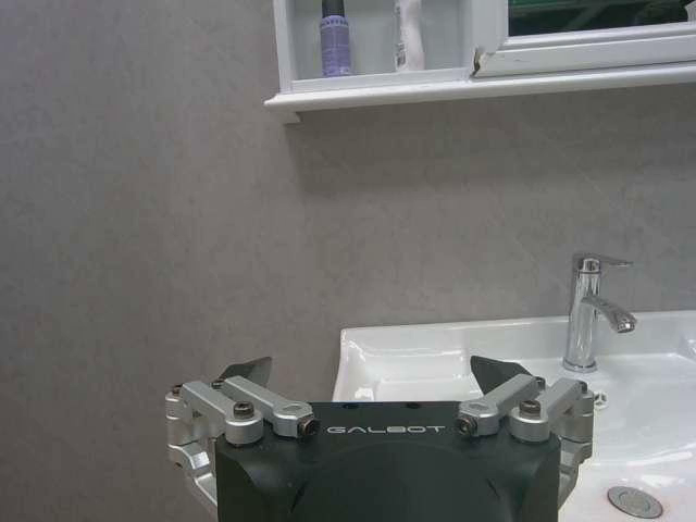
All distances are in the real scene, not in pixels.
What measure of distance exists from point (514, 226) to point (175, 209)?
588mm

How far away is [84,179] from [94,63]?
0.20 meters

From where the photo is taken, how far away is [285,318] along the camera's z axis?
772 millimetres

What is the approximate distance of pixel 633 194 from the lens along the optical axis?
70.4cm

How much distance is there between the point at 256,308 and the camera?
2.535ft

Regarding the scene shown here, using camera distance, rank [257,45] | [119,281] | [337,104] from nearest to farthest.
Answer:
[337,104] < [257,45] < [119,281]

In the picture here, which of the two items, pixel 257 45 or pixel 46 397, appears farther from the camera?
pixel 46 397

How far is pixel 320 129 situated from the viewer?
27.93 inches

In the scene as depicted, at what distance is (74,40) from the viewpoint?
2.332 feet

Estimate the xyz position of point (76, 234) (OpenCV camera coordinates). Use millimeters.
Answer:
(-496, -59, 764)

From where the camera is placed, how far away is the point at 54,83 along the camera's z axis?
2.373 feet

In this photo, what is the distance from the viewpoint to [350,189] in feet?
2.37

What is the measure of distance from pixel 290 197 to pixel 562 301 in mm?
505

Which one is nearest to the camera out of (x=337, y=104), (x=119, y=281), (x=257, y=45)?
(x=337, y=104)

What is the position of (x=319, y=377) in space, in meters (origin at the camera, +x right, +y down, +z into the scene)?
(-0.058, 0.205, 0.789)

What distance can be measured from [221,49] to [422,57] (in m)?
0.33

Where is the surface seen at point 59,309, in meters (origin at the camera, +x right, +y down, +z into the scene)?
(-0.546, 0.080, 0.791)

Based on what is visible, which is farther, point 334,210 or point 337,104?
point 334,210

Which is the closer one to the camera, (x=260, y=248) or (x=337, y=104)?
(x=337, y=104)

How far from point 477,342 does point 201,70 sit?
65.3 centimetres

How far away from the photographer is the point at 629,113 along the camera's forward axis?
683 millimetres

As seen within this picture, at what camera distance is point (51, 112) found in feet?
2.40

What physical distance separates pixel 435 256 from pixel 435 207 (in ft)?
0.27
